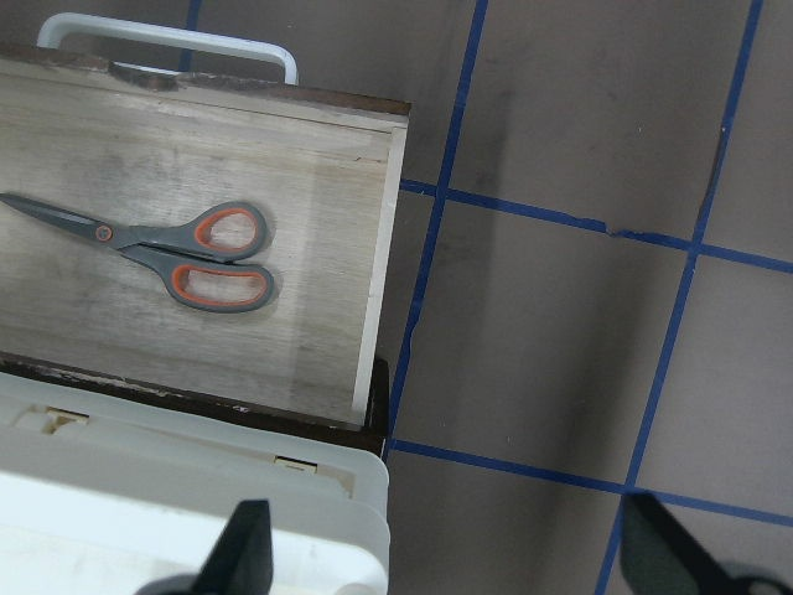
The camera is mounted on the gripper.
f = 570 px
Input: Going by the picture from the wrist, should the gripper shift up or shift down to point at the scissors located at x=188, y=257? Use a full sentence.
Output: Aiming the end effector at the scissors located at x=188, y=257 requires, in the camera image, a move up.
Input: Depth of the scissors located at x=188, y=257 from the viewer? Use a full sentence.
Output: The scissors located at x=188, y=257 appears at a camera distance of 404 mm.
Input: Which way should the end effector shift to line up with the scissors located at x=188, y=257, left or right? Use a full sentence.
Output: The scissors located at x=188, y=257 is positioned to the gripper's left.
